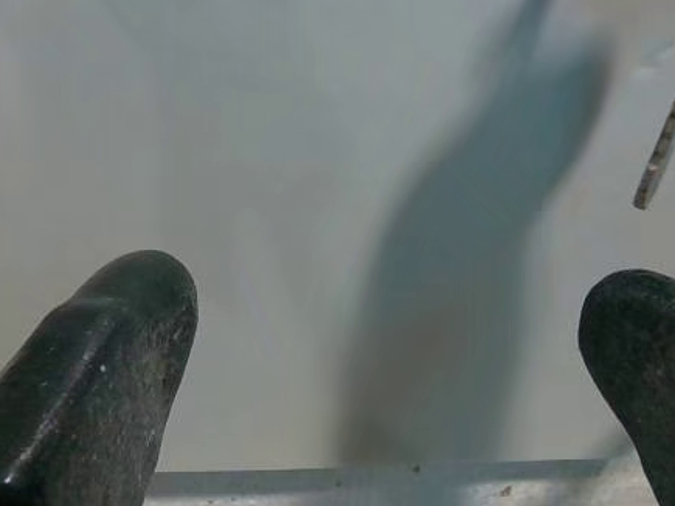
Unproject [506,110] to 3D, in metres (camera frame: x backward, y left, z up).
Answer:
(-0.147, -0.040, 0.033)

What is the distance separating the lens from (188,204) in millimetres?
138

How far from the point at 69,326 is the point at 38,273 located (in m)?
0.07

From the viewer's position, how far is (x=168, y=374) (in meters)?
0.09

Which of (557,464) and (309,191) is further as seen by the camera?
(557,464)

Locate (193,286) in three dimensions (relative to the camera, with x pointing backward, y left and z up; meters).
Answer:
(-0.100, 0.022, -0.005)

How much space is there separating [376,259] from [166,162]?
0.179ft

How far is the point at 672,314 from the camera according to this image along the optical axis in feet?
0.26

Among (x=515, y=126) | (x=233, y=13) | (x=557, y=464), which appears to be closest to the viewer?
(x=233, y=13)

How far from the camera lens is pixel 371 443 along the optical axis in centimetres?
18.5

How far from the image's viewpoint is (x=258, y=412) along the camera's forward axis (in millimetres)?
169

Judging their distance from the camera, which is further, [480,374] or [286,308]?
[480,374]

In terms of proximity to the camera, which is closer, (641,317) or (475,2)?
(641,317)

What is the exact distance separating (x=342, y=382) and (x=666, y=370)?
10.0cm

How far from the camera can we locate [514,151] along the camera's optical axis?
15.2 cm

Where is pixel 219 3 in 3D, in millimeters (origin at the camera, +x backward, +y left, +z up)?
(-123, 23, 49)

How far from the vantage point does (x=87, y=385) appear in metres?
0.07

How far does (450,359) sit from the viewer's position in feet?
0.58

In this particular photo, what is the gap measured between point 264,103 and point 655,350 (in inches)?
3.44

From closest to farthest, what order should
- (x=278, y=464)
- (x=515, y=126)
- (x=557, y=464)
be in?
(x=515, y=126) < (x=278, y=464) < (x=557, y=464)

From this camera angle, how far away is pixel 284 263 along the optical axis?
0.493 ft

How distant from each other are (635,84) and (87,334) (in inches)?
5.42
